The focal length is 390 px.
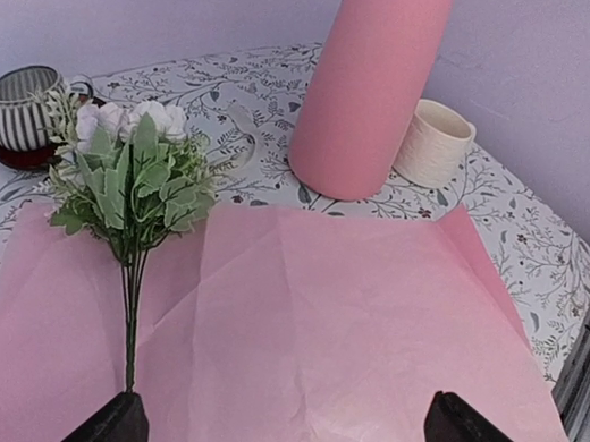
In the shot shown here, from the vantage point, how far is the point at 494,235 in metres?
0.468

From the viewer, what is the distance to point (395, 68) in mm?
318

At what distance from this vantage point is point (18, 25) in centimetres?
37.4

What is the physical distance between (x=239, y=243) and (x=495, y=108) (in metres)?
0.561

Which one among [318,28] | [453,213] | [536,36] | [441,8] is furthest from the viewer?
[318,28]

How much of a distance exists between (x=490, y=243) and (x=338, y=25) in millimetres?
324

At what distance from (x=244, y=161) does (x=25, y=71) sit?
29.3cm

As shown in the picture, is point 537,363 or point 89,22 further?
point 89,22

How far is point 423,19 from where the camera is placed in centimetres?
28.9

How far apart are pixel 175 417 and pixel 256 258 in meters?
0.159

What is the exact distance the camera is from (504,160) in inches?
26.04

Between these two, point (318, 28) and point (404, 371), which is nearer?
point (404, 371)

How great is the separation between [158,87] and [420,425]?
1.757 feet

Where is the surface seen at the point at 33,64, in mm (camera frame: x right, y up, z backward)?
(-365, 221, -426)

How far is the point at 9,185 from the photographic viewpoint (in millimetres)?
342

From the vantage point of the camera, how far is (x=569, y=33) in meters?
0.474

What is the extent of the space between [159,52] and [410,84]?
1.377 ft

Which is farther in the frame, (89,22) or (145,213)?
(89,22)

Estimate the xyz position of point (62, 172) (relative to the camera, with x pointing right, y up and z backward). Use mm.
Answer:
(-191, 40, -278)

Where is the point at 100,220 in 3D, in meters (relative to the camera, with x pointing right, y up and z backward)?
(-0.161, 0.001, -0.293)

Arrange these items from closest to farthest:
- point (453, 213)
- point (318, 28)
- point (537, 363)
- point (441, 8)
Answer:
point (441, 8), point (537, 363), point (453, 213), point (318, 28)

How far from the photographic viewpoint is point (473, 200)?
1.674 ft

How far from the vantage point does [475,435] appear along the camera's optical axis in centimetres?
6.8
